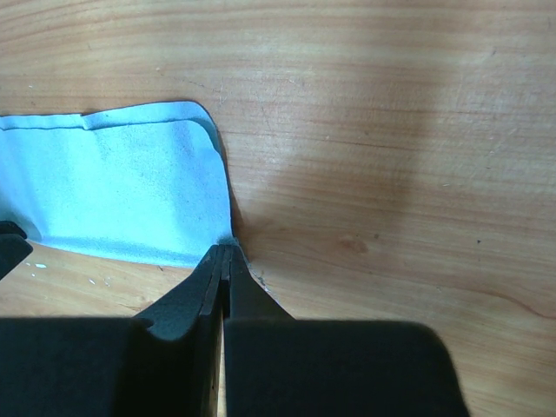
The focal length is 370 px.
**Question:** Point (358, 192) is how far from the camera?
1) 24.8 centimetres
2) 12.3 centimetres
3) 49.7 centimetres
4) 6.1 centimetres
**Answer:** 2)

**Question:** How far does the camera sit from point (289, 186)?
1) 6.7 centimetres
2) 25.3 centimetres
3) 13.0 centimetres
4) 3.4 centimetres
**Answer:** 3)

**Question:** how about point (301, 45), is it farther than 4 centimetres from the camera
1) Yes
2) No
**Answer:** 1)

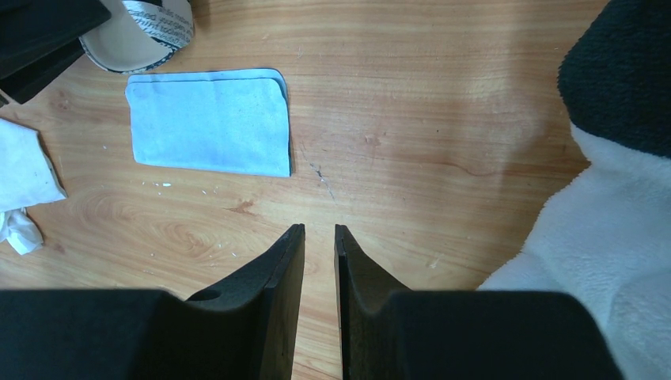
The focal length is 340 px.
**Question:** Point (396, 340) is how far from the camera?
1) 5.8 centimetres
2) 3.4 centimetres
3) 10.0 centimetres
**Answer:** 2)

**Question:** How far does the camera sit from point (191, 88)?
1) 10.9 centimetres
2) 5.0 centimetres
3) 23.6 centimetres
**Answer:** 3)

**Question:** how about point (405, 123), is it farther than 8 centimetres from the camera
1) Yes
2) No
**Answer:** 1)

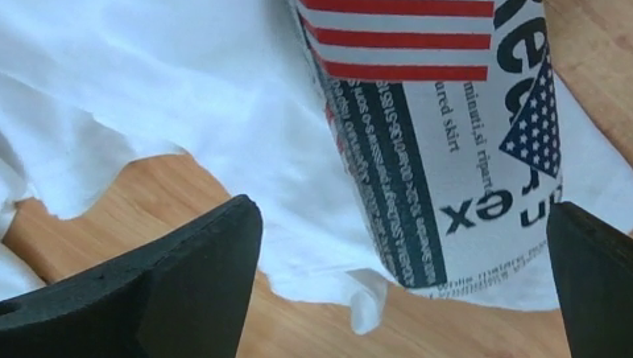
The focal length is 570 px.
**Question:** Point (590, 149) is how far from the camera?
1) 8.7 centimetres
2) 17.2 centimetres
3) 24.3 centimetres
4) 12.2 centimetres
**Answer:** 2)

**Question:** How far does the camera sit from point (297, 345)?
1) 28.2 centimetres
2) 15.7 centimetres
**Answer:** 1)

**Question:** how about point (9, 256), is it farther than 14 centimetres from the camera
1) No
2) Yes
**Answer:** 2)

